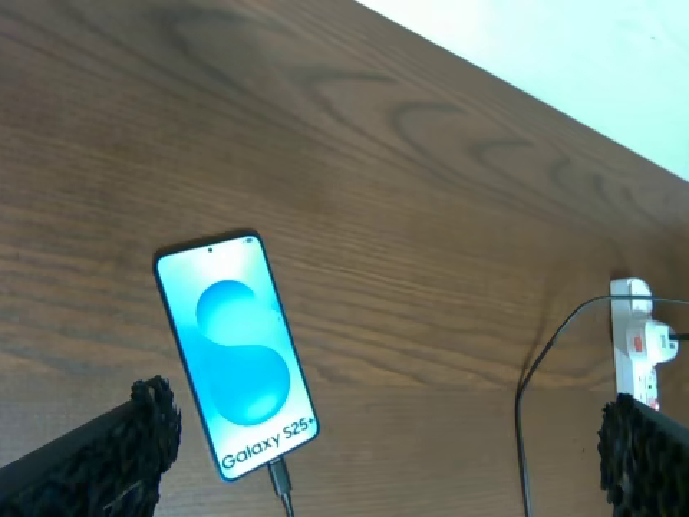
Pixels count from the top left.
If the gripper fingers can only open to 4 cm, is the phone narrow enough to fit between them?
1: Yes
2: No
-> 2
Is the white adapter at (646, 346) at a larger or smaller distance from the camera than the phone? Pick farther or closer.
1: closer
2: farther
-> 2
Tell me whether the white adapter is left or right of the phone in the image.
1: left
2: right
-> 2
